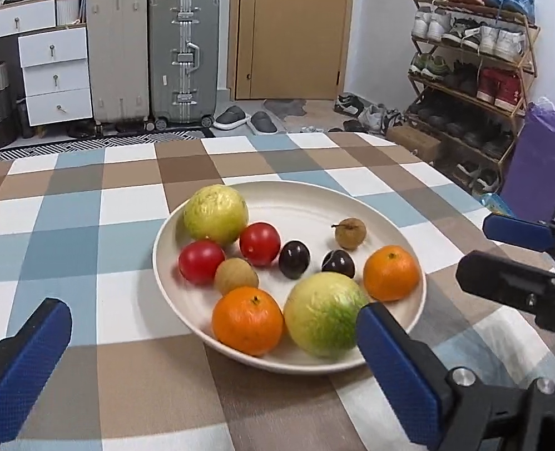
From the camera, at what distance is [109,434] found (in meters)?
0.15

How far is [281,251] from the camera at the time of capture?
263 millimetres

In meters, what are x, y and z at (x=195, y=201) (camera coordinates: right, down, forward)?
(-0.066, -0.019, 0.271)

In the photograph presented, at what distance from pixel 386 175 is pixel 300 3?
224.0cm

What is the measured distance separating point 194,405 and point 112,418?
5.1 centimetres

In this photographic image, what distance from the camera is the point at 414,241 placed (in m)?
0.35

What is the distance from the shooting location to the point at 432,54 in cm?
167.8

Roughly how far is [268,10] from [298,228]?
2.31m

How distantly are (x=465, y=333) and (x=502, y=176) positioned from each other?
5.192 feet

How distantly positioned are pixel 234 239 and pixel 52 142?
178.1 centimetres

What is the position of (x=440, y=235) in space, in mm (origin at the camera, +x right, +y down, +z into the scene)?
(192, 14, 369)

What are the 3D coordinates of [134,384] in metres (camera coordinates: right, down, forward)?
(-0.085, 0.102, 0.185)

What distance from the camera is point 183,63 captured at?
1608mm

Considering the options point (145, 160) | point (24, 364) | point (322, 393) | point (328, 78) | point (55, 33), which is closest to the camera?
point (24, 364)

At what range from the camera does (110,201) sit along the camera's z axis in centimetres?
33.9

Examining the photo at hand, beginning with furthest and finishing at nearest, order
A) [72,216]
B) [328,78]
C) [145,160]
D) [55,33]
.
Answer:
[328,78], [55,33], [145,160], [72,216]

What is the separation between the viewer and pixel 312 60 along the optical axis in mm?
2425

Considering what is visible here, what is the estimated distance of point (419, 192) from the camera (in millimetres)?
450

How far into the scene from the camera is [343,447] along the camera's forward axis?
6.79 inches

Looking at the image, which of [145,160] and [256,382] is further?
[145,160]

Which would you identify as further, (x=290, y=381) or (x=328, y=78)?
(x=328, y=78)

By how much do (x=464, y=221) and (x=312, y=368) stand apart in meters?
0.33

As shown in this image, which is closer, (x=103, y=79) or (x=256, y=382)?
(x=256, y=382)
